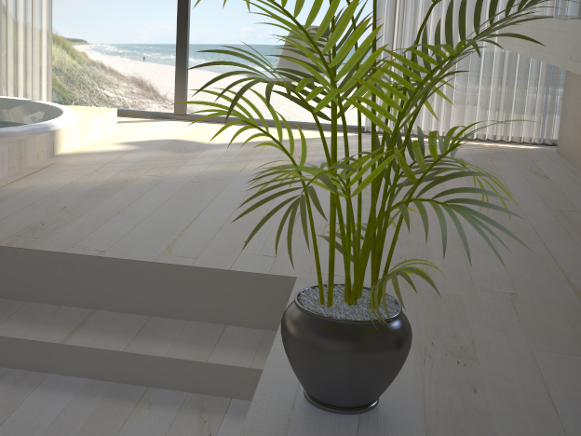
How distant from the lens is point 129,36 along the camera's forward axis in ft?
49.0

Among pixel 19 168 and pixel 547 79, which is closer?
pixel 19 168

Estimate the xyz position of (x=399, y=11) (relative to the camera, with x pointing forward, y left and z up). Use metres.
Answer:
(5.04, -0.67, 1.26)

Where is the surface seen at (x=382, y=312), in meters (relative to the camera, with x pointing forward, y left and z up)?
(1.61, -0.17, -0.18)

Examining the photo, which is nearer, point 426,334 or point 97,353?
point 426,334

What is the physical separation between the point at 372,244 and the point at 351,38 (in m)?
0.41

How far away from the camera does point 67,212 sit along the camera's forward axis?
2972mm

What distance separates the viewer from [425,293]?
2.38 meters

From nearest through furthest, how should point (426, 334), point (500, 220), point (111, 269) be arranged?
point (426, 334) < point (111, 269) < point (500, 220)

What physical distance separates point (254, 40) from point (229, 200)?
12457mm

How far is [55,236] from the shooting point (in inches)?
105

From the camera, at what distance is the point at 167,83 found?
15.3m

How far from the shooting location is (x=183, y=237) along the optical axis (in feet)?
9.07

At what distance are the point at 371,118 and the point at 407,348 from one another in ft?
1.48

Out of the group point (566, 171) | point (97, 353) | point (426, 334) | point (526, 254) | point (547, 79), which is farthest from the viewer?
point (547, 79)

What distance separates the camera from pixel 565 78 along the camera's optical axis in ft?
16.0

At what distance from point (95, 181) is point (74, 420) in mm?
1610

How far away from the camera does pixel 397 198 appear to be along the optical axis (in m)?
3.53

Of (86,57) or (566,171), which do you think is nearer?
(566,171)

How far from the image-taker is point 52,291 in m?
2.54

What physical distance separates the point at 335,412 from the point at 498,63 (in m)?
3.80

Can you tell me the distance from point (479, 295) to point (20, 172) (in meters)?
2.13

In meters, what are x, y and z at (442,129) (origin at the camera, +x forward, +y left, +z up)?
(5.17, -0.94, 0.55)
